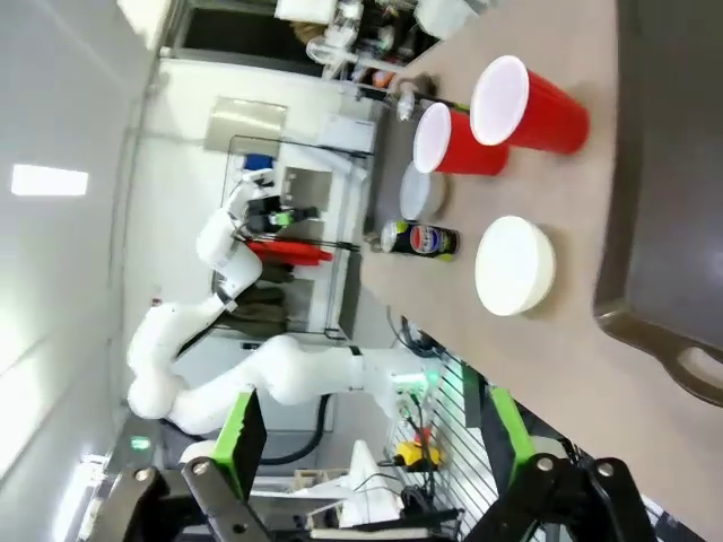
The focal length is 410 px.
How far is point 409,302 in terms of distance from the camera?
80.9 cm

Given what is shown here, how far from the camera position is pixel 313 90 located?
3.681 metres

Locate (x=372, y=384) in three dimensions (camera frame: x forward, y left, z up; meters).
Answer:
(0.977, -0.012, -0.254)

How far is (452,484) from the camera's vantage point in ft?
2.698

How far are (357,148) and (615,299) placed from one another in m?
3.647

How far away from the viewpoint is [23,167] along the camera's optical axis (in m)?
1.728

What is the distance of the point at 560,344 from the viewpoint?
408 millimetres

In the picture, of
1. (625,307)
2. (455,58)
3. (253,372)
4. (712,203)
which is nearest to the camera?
(712,203)

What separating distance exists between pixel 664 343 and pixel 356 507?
3.914 ft

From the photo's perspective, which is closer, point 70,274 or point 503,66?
point 503,66

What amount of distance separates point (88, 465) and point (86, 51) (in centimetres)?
341.8

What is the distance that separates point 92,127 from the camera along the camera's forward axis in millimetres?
2475

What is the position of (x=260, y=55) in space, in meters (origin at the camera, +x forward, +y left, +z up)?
(3.506, 1.043, 2.194)

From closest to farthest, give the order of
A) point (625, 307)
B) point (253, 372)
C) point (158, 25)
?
point (625, 307), point (253, 372), point (158, 25)

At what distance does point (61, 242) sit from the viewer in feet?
7.749

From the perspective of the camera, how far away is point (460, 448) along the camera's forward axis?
818 millimetres

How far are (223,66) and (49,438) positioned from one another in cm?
358.3

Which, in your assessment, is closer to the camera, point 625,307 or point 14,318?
point 625,307

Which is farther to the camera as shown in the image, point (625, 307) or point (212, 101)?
point (212, 101)

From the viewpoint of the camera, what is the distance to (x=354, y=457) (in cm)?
126.1

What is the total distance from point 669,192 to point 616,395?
0.190 metres

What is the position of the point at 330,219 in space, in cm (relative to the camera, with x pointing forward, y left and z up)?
(400.7, 36.3, 60.0)

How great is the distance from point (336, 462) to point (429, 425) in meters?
3.757
